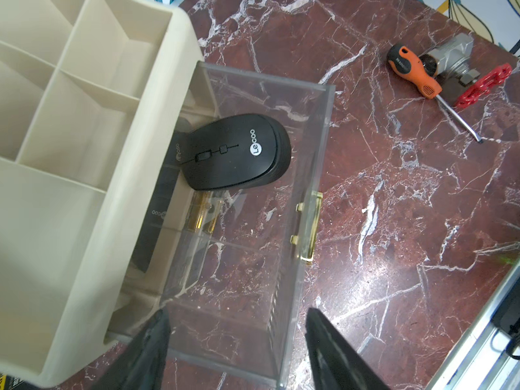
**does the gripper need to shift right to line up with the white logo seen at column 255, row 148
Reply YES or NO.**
YES.

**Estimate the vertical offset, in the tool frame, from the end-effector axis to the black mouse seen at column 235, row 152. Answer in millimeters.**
35 millimeters up.

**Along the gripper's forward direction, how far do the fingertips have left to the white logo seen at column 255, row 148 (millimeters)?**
About 113 millimeters.

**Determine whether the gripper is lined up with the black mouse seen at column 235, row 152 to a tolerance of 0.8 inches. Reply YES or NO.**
NO.

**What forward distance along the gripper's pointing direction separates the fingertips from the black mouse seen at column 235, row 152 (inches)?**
About 4.6 inches.

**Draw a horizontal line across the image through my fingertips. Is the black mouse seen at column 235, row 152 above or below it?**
Above.

